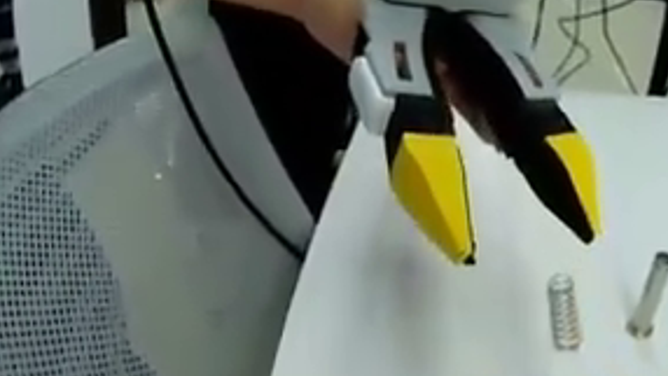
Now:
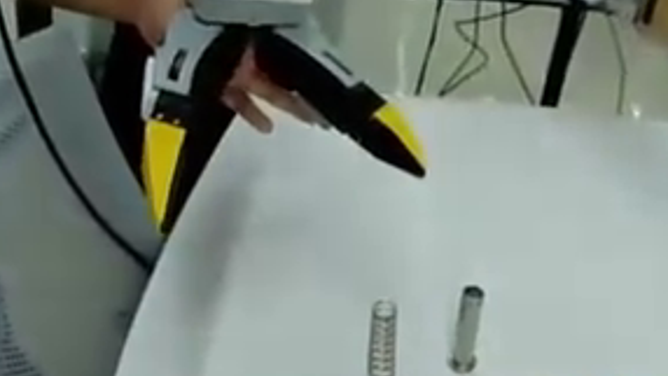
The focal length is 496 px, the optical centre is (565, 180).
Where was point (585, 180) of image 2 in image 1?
out of view
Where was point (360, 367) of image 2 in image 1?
[545, 337]
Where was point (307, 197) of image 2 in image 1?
hidden
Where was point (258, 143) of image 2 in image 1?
hidden
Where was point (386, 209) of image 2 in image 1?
hidden
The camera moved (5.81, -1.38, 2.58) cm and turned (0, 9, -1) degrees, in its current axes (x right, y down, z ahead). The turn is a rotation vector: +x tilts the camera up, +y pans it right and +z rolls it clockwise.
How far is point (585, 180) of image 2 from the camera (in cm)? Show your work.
Match in image 1: out of view, so can't triangulate
Depth by eye ≈ 50.3 cm
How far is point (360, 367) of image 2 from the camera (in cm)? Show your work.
Match in image 1: (545, 337)
Lens distortion: too large to triangulate
Depth by eye ≈ 24.6 cm
